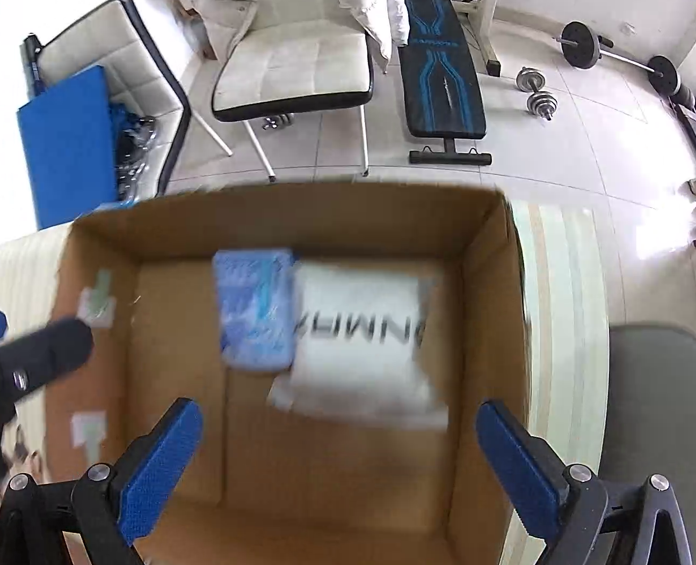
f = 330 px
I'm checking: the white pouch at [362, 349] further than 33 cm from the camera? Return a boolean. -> False
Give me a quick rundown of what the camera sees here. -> A gripper with blue pads is over a cardboard box with a blue packet and a white plastic package in it, with chairs, a bench and weights on the tiled floor behind.
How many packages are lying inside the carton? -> There are two packages inside the carton.
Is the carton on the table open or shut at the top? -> It's open at the top.
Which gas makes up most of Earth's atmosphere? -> Nitrogen
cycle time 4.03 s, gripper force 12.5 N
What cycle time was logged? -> The logged cycle time was 4.03 s.
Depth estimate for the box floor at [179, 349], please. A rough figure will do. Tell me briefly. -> Around 28 cm.
